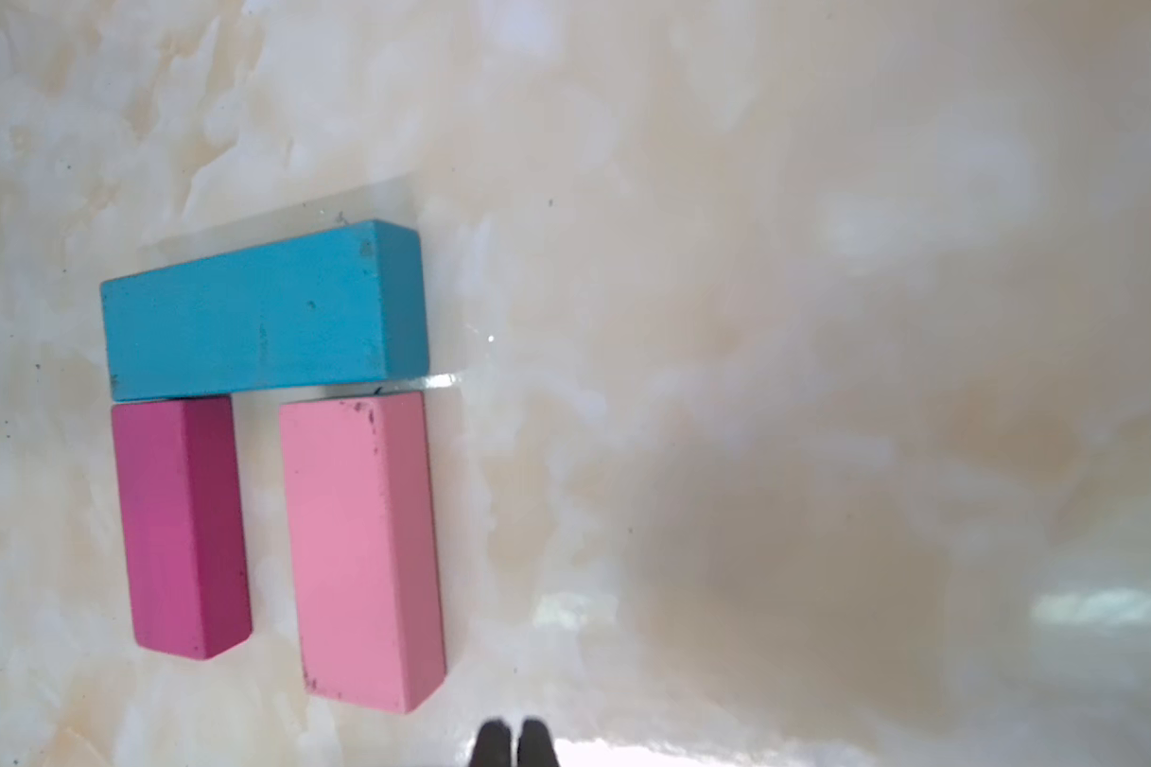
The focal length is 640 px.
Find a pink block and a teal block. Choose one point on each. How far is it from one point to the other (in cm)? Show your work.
Pink block: at (357, 453), depth ≈ 12.5 cm
Teal block: at (301, 311), depth ≈ 13.1 cm
Difference in the image plane ≈ 3.0 cm
Depth difference = 13.1 - 12.5 = 0.6 cm
Straight-line distance = sqrt(difference in the image plane^2 + depth difference^2) = sqrt(3.0^2 + 0.6^2) = 3.1 cm
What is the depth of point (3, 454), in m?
0.217
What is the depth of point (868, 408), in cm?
10.0
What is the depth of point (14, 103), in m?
0.198
